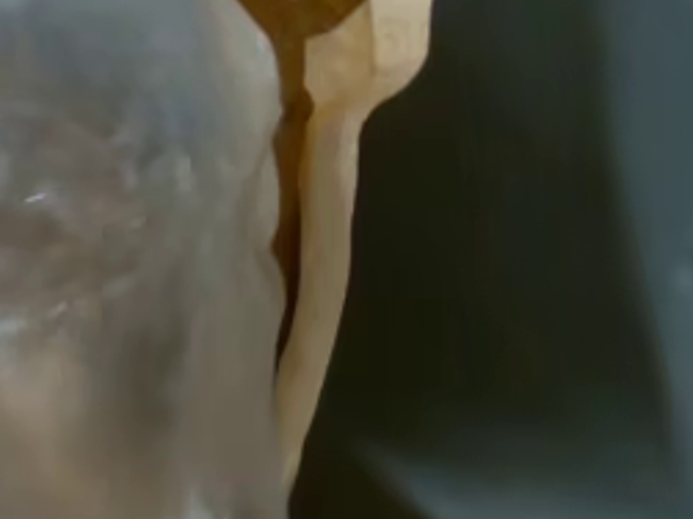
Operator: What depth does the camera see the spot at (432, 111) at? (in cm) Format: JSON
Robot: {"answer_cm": 12.4}
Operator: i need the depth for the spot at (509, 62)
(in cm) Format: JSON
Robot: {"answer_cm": 12.1}
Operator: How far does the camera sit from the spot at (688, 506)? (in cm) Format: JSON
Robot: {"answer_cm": 13.2}
